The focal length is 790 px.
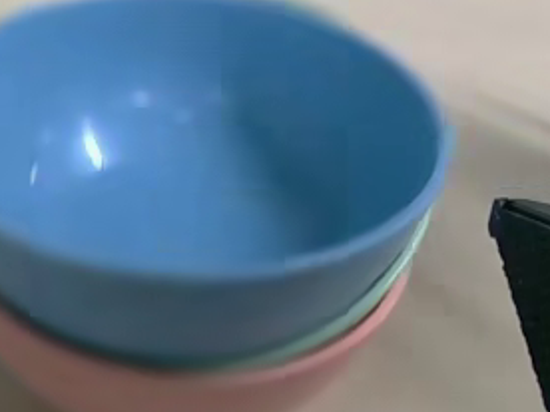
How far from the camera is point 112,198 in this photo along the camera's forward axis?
254 millimetres

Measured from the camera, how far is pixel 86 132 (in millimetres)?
259

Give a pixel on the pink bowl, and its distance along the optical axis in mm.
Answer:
(178, 393), 174 mm

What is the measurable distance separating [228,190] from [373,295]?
0.286ft

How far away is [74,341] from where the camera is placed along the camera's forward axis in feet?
0.561

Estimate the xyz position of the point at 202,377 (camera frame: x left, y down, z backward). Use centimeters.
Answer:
(1.6, 3.7, -17.3)

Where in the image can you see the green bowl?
(389,271)

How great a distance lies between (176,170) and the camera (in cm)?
26.7

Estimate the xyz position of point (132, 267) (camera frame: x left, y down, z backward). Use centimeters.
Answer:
(2.8, 1.2, -15.3)

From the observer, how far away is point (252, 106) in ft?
0.891

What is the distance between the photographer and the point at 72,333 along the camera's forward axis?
0.554ft

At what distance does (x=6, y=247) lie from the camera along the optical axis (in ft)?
0.519

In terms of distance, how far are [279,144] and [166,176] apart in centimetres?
4.0

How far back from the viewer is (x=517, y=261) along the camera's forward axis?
105 mm
